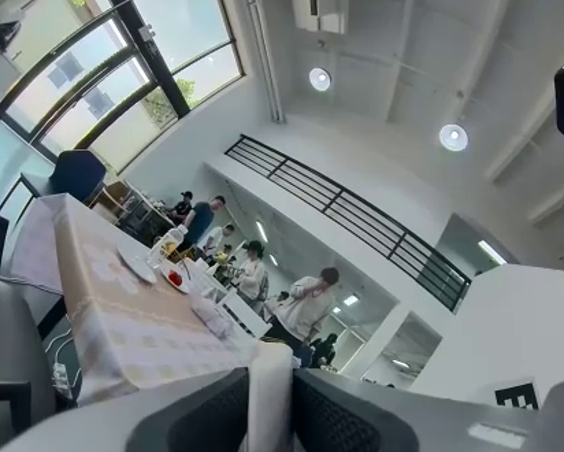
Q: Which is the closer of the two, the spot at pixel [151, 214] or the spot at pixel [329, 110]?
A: The spot at pixel [151, 214] is the nearer one.
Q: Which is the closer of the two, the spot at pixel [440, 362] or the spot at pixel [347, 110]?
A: The spot at pixel [440, 362] is the nearer one.
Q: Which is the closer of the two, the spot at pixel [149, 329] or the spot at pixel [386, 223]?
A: The spot at pixel [149, 329] is the nearer one.
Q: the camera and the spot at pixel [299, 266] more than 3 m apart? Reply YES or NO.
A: YES
